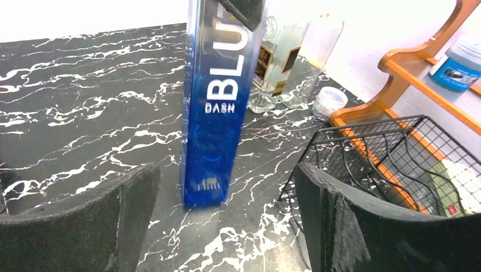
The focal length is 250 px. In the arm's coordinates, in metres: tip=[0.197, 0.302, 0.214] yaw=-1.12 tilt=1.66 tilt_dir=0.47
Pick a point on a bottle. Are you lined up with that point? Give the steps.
Bottle: pixel (326, 25)
Going straight down, the gripper lands at: (202, 271)
Error right in the picture ≈ 0.161 m
Error up in the picture ≈ 0.334 m
Picture right, in the arm's axes = (cos(yaw), sin(yaw)) = (cos(-1.12), sin(-1.12)) = (0.436, -0.900)
Picture up, in the arm's axes = (-sin(yaw), cos(yaw)) = (0.900, 0.436)
Move = error right × picture right + error up × picture up = 0.161 × (0.436, -0.900) + 0.334 × (0.900, 0.436) = (0.371, 0.001) m
Goal = tip + move = (0.197, 0.302) + (0.371, 0.001) = (0.568, 0.303) m
Distance to move = √(0.371² + 0.001²) = 0.371 m
Lined up (within 0.02 m)? 0.371 ≥ 0.02, so no
